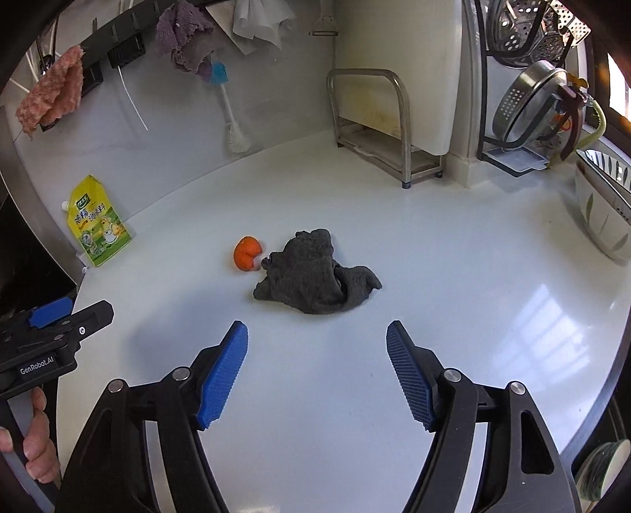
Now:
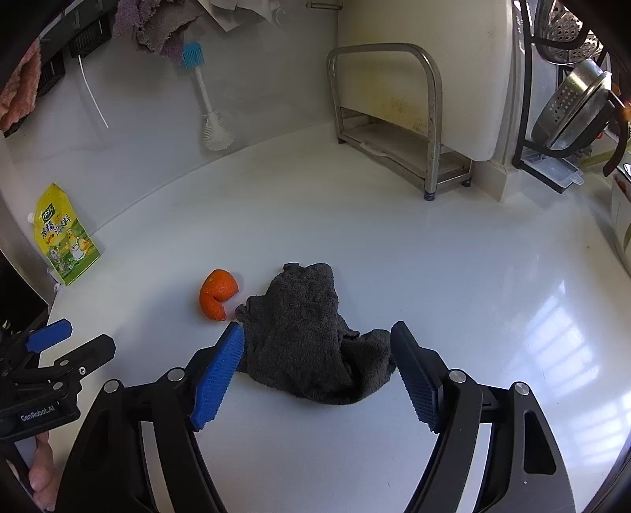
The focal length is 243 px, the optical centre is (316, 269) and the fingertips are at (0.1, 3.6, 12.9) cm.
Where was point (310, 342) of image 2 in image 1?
[314, 268]
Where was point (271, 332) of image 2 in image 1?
[287, 269]
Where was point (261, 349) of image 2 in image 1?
[281, 279]
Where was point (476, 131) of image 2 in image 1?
[434, 133]
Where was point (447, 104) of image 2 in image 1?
[414, 114]
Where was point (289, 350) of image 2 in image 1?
[300, 275]
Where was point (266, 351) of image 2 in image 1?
[285, 279]
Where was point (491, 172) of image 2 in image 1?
[457, 164]
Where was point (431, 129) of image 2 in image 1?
[402, 133]
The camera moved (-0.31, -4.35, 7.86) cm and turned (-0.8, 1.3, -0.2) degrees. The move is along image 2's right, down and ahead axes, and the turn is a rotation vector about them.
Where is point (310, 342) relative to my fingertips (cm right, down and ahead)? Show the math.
Match in image 1: (314, 268)
Lens distortion: small
Corrected for the turn = (314, 268) rotated by (0.8, -1.3, 0.2) degrees = (308, 265)
Disparity in y = 265 - 342 = -77 px
Pixels from centre = 265 - 269 = -4 px
Depth = (focal length * move down - pixels from centre * move ahead) / disparity = (243 * (-4.35) - (-4) * 7.86) / (-77) = (-1057.05 - (-31.44)) / (-77) = -1025.61 / (-77) = 13.3 cm
Right of the camera = (x - centre x) * depth / focal length = (310 - 316) * 13.3 / 243 = -0.3 cm
Down from the camera = (y - centre y) * depth / focal length = (342 - 269) * 13.3 / 243 = 4.0 cm
Offset = (right, down, depth) - fingertips = (-0.3, 4.0, 13.3) - (0.1, 3.6, 12.9) = (-0.4, 0.4, 0.4) cm
Between the fingers? yes
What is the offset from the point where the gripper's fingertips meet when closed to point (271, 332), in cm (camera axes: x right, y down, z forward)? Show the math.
Match in image 1: (287, 269)
Lens distortion: small
Corrected for the turn = (287, 269) rotated by (0.8, -1.3, 0.2) degrees = (281, 265)
Disparity in y = 265 - 332 = -67 px
Pixels from centre = 265 - 269 = -4 px
Depth = (focal length * move down - pixels from centre * move ahead) / disparity = (243 * (-4.35) - (-4) * 7.86) / (-67) = (-1057.05 - (-31.44)) / (-67) = -1025.61 / (-67) = 15.3 cm
Right of the camera: about -3.0 cm
Down from the camera: about 4.2 cm
Offset = (right, down, depth) - fingertips = (-3.0, 4.2, 15.3) - (0.1, 3.6, 12.9) = (-3.1, 0.6, 2.4) cm
Between the fingers? no
